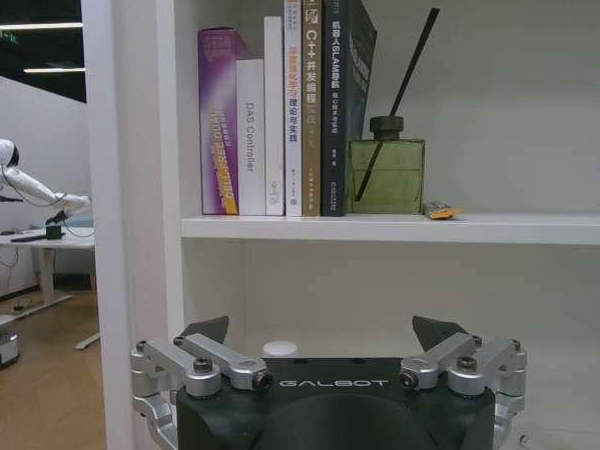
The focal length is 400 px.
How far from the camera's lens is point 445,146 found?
582mm

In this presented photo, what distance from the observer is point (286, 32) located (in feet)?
1.351

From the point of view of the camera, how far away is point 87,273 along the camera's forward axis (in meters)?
3.842

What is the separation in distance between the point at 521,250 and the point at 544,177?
0.366ft

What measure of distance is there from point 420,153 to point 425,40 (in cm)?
14.0

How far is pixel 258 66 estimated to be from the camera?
0.423m

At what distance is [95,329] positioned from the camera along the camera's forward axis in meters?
2.894

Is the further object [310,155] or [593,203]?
[593,203]

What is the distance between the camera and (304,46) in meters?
0.411

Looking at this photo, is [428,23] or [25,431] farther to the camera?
[25,431]

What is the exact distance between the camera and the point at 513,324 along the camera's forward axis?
597mm

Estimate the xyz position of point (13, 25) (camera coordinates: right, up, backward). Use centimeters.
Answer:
(-310.7, 216.8, -428.9)

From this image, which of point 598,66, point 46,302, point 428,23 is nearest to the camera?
point 428,23

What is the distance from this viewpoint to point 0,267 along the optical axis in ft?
10.635

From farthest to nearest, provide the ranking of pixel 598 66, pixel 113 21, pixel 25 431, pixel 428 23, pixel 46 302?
pixel 46 302 → pixel 25 431 → pixel 113 21 → pixel 598 66 → pixel 428 23

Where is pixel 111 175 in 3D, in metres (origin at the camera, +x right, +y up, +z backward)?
(-0.306, 0.080, -0.638)

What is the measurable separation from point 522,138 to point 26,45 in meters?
5.839

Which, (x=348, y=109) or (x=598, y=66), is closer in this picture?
(x=348, y=109)

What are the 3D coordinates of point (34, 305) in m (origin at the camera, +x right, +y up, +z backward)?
(-2.223, -0.676, -3.256)

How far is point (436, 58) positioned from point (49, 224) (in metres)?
2.827

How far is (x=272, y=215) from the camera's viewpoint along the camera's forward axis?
1.422ft

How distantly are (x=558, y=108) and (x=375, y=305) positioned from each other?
1.280ft

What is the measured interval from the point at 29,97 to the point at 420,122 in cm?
415.2
